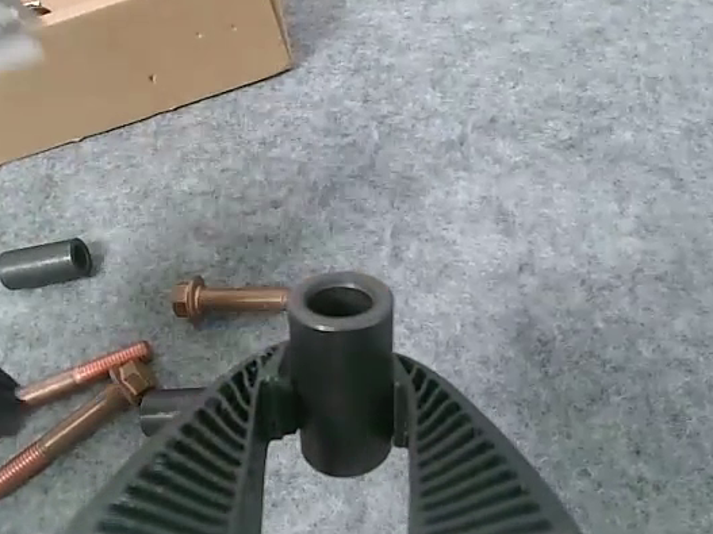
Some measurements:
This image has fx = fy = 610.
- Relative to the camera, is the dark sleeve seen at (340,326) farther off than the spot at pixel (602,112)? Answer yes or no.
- No
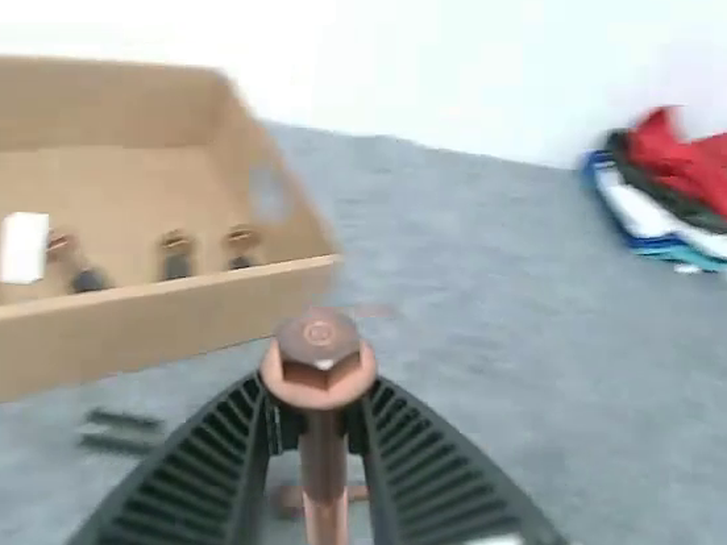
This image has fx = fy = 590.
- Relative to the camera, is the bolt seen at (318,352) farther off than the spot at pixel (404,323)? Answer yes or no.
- No
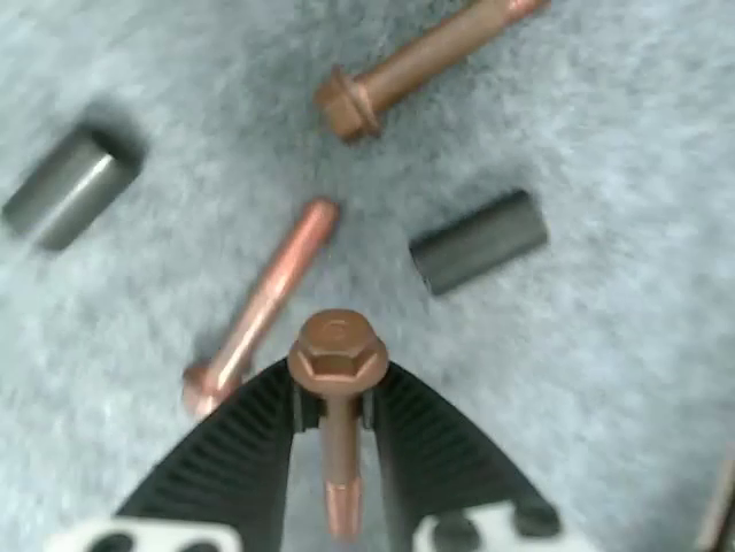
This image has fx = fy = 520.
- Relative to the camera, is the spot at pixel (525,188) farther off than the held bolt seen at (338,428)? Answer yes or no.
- Yes
